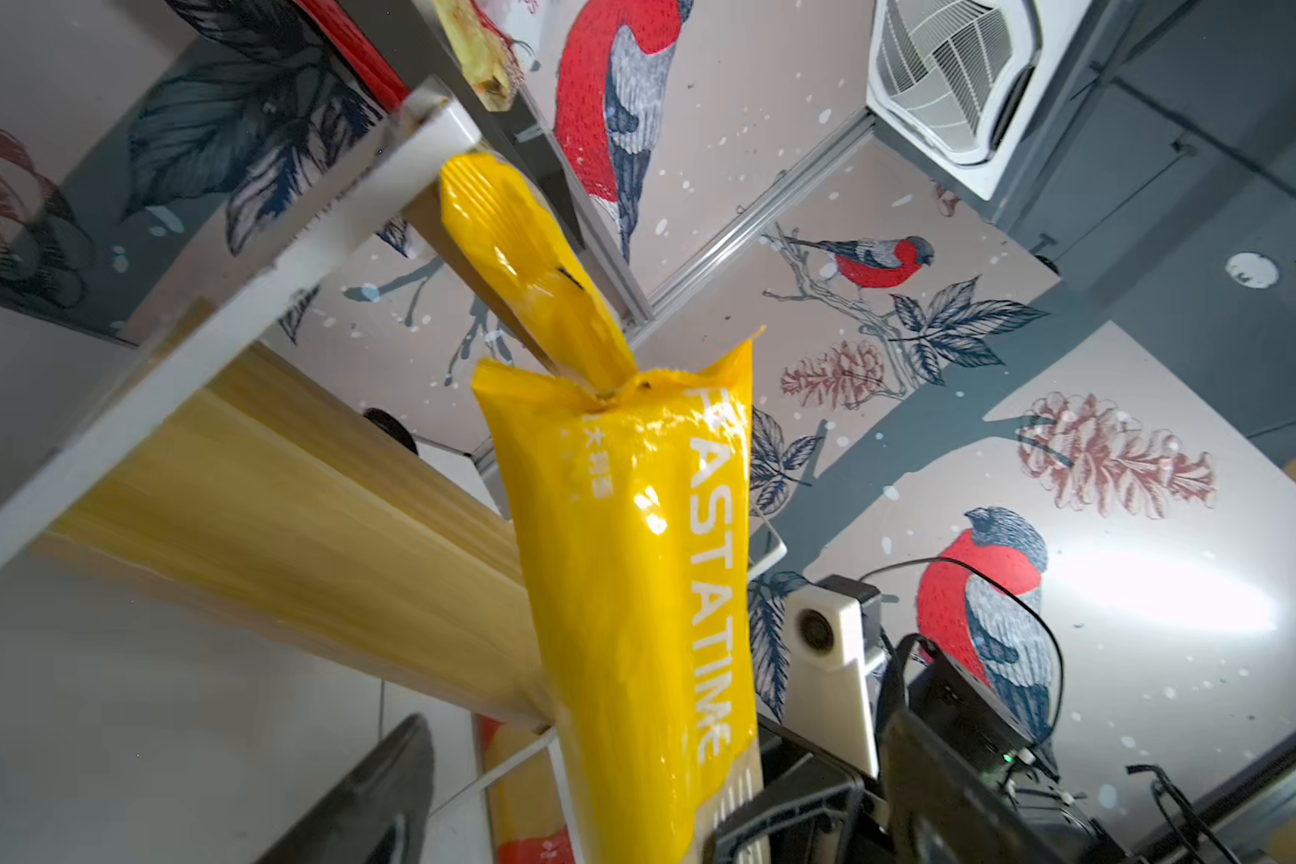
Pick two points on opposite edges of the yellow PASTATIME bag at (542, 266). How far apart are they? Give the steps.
Physical span: about 2.5 cm
Opposite edges: (502, 297), (569, 247)
Apparent span = sqrt((569 - 502)^2 + (297 - 247)^2) = 84 px
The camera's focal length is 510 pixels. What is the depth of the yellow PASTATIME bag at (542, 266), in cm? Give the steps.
Depth = focal length * physical span / apparent span = 510 * 2.5 / 84 = 15.2 cm
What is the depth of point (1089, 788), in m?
0.673
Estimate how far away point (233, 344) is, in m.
0.165
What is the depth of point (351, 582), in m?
0.281
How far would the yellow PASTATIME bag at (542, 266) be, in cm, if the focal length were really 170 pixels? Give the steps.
Depth = focal length * physical span / apparent span = 170 * 2.5 / 84 = 5.1 cm
